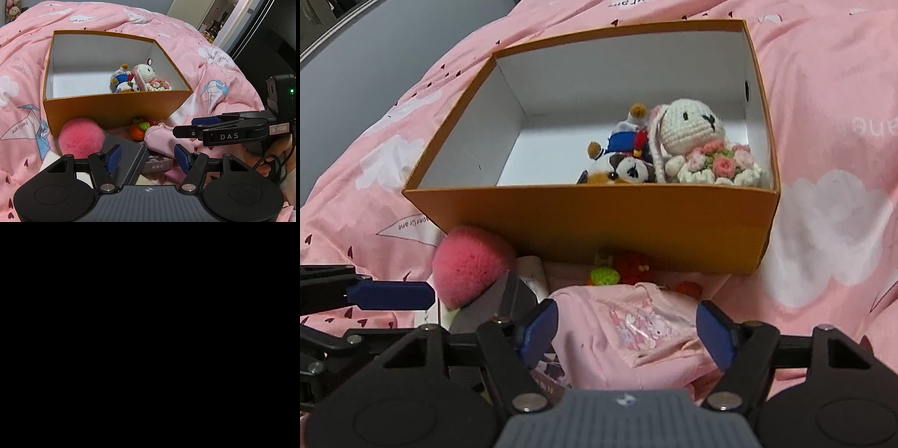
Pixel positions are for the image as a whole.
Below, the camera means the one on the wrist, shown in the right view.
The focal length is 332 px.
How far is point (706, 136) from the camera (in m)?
0.253
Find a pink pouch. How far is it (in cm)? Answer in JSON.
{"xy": [633, 323], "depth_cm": 19.2}
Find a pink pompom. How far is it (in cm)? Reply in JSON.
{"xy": [471, 262], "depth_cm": 25.5}
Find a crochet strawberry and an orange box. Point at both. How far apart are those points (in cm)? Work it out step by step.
Crochet strawberry: pixel (632, 268), depth ≈ 25.0 cm
Orange box: pixel (615, 217), depth ≈ 21.9 cm
Offset across the image ≈ 3.9 cm
Depth offset = 25.0 - 21.9 = 3.1 cm
Total distance = sqrt(offset across the image^2 + depth offset^2) = sqrt(3.9^2 + 3.1^2) = 5.0 cm
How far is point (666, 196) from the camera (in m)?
0.188
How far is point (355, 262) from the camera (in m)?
0.290
